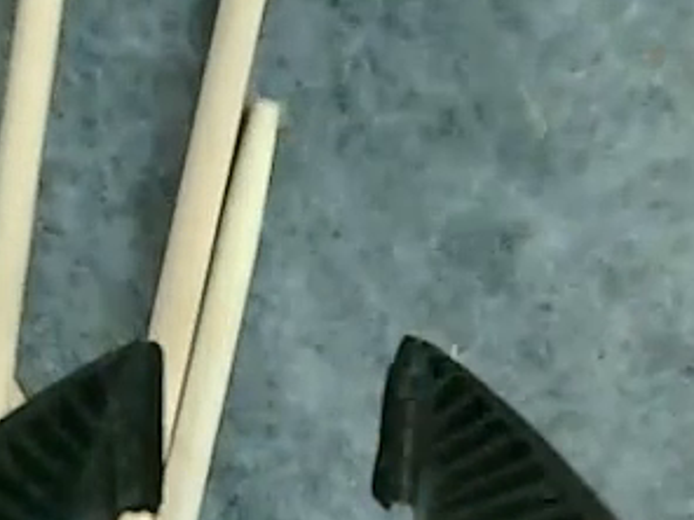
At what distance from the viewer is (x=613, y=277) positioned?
0.149 meters

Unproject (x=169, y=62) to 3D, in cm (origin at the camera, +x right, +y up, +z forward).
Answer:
(-2.4, 2.7, 14.0)

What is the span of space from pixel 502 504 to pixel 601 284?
5.6 centimetres

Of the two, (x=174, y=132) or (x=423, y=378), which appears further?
(x=174, y=132)

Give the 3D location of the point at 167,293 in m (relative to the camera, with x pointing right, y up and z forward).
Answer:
(-0.024, -0.005, 0.141)

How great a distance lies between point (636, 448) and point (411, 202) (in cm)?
4.5

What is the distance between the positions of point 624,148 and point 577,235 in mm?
13

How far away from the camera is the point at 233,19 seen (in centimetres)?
13.9

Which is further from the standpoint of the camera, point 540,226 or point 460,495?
point 540,226

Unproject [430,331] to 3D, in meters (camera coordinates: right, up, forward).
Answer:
(0.011, -0.010, 0.147)

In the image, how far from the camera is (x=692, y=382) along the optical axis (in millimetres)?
152

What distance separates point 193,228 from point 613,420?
0.206ft

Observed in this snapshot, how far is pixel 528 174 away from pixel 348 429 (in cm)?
4.3

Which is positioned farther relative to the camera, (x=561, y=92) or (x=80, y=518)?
(x=561, y=92)

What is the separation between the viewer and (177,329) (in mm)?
142

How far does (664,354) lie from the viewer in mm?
151

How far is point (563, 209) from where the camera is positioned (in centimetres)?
14.8

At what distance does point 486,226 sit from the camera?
0.147 metres

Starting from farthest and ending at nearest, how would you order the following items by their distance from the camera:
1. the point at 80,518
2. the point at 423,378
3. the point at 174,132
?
the point at 174,132 > the point at 423,378 > the point at 80,518

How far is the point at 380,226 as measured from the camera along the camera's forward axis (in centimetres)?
14.5

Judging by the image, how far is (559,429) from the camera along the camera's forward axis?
150mm

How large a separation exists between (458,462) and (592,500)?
0.013 meters

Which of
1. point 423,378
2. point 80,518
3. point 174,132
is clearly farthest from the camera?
point 174,132
